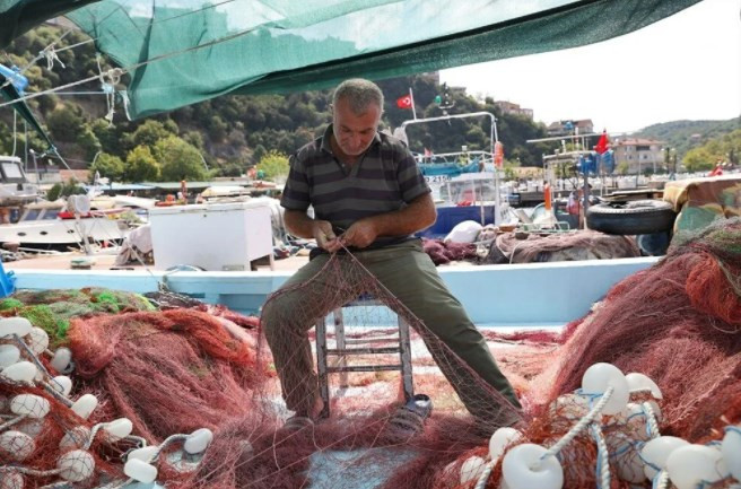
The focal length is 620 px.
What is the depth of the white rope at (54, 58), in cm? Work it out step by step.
Opposite edges: (47, 47), (52, 69)
Actual size: about 14.6 cm
Apparent size = sqrt((52 - 47)^2 + (69 - 47)^2) = 23 px
Distance = focal length * actual size / apparent size = 620 * 14.6 / 23 = 393.6 cm
